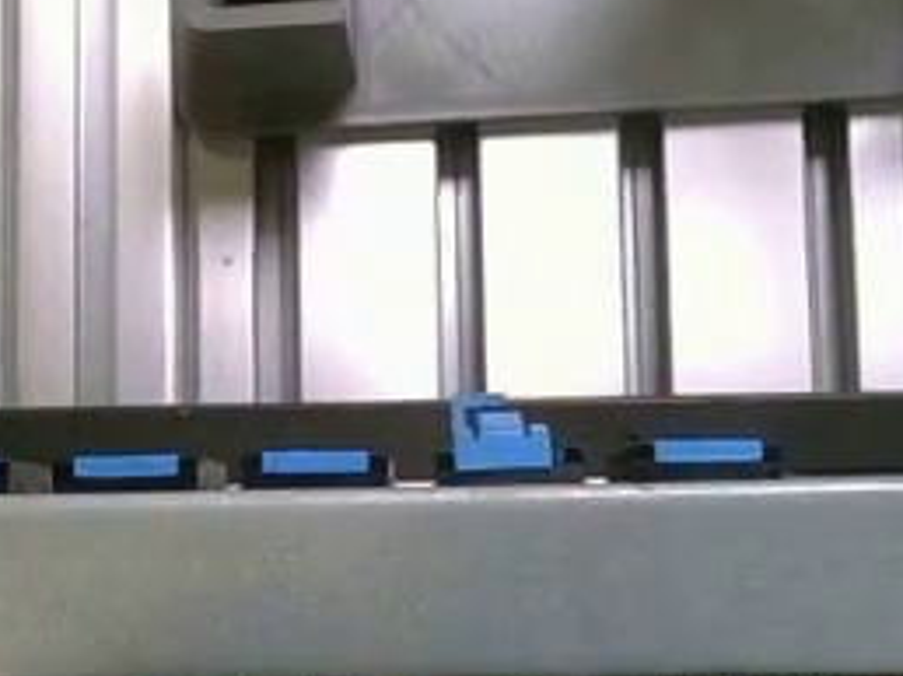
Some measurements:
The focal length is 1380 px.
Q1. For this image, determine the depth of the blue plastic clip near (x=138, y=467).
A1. 5.6 inches or so.

